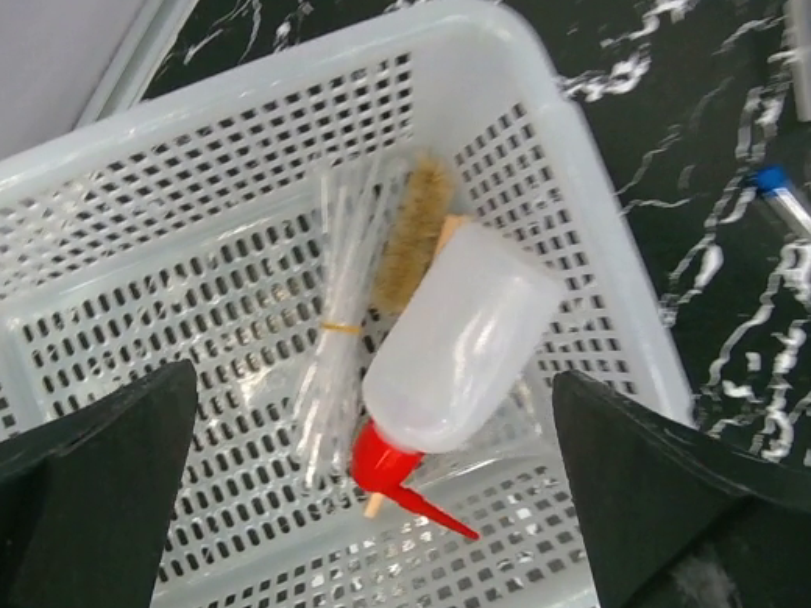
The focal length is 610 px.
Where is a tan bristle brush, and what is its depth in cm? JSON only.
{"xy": [409, 251], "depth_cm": 34.6}
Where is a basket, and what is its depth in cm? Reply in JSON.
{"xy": [150, 239], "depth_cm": 33.8}
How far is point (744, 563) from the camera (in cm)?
7.2
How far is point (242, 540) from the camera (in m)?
0.351
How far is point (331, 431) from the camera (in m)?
0.349
